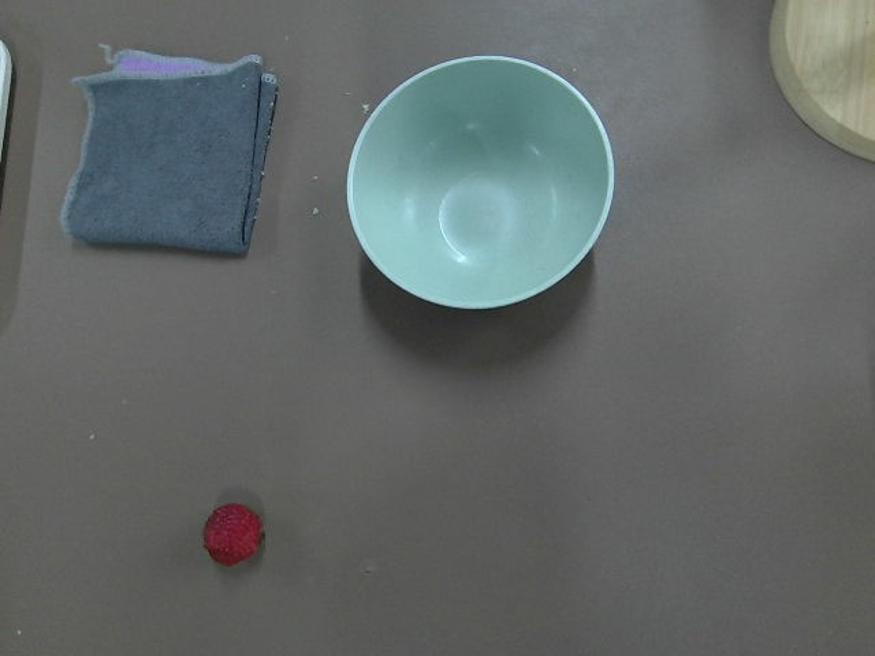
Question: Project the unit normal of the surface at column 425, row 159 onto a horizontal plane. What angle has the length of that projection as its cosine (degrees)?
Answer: 42 degrees

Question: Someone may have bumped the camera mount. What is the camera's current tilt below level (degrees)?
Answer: 77 degrees

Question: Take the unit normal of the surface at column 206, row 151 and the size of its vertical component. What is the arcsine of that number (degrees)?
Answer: 87 degrees

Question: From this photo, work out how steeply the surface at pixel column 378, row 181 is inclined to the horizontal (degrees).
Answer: 61 degrees

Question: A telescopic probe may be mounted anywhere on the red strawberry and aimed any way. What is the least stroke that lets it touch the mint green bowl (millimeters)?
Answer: 148 mm

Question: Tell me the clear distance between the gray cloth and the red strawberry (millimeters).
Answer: 148 mm

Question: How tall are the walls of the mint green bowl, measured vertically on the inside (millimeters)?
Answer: 50 mm

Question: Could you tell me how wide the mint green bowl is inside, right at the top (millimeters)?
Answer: 126 mm

